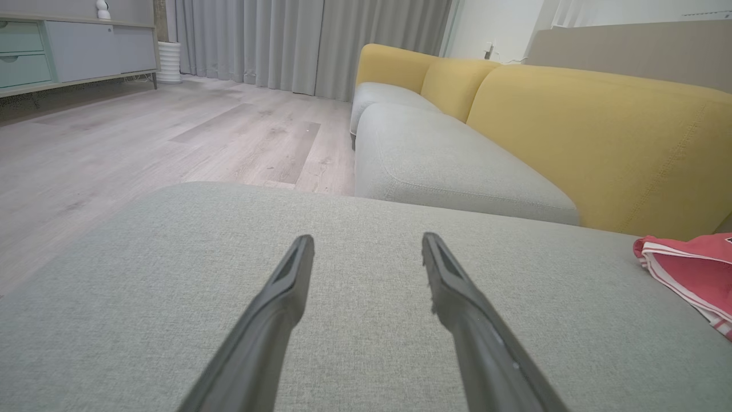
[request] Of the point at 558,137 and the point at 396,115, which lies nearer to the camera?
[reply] The point at 558,137.
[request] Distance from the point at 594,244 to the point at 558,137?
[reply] Roughly 62.0 centimeters.
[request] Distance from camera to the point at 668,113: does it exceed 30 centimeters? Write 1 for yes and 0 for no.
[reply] 1
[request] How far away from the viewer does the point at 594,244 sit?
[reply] Roughly 45.1 centimeters.
